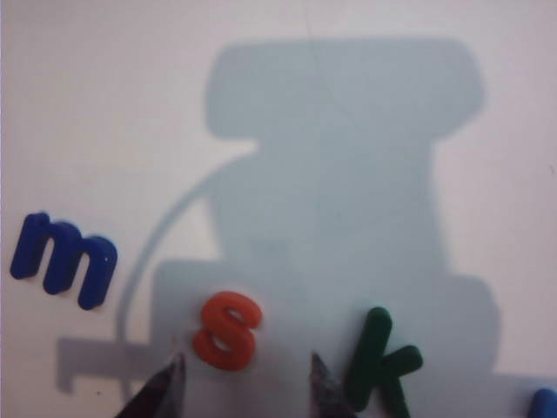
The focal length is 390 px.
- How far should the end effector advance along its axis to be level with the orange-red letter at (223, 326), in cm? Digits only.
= 2.4
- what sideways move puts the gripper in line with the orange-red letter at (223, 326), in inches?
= left by 0.4
